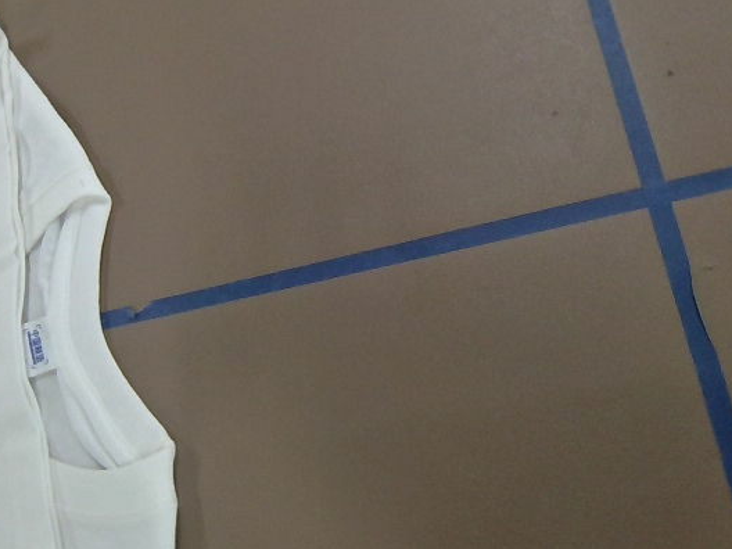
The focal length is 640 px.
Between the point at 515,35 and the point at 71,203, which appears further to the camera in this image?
the point at 71,203

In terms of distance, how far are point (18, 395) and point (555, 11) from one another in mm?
344

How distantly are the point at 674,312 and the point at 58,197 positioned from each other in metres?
0.329

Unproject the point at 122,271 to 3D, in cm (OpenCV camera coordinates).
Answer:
(-13.3, -0.2, 34.9)

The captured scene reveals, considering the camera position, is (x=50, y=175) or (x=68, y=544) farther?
(x=50, y=175)

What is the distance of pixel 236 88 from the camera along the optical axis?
0.363m

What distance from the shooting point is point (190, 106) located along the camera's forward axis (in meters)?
0.367

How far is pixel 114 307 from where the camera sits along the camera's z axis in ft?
1.131

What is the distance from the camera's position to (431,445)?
0.940 ft

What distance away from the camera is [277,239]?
332 mm

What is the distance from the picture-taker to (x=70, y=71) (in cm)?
39.7

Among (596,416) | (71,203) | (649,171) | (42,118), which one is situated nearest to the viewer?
(596,416)

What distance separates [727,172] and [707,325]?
2.76 inches

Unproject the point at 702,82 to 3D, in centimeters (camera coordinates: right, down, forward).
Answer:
(15.6, -8.9, 30.0)

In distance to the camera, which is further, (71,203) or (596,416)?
(71,203)

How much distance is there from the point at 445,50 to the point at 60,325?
25.3cm

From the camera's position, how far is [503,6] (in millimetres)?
336

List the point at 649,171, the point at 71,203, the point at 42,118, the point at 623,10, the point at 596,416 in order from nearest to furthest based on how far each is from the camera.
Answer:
the point at 596,416, the point at 649,171, the point at 623,10, the point at 71,203, the point at 42,118

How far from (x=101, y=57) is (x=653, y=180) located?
0.322 meters

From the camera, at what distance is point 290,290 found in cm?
32.3

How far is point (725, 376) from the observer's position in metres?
0.266

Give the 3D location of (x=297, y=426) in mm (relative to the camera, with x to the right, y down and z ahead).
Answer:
(-33, 72, 303)

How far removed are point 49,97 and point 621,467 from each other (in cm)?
38.0
